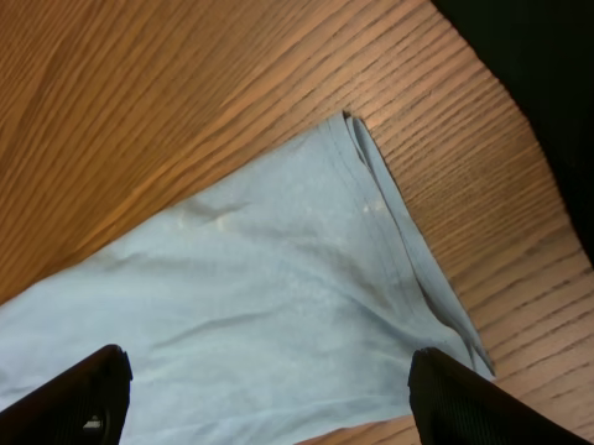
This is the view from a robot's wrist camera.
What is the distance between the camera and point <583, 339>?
about 0.219 m
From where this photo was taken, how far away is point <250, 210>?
about 0.254 m
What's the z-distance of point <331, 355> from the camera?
about 0.258 m
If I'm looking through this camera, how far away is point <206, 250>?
about 0.270 m
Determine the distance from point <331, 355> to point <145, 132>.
about 0.195 m
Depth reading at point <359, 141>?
about 0.230 m
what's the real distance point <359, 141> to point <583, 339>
about 0.157 m
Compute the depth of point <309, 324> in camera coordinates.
about 0.259 m
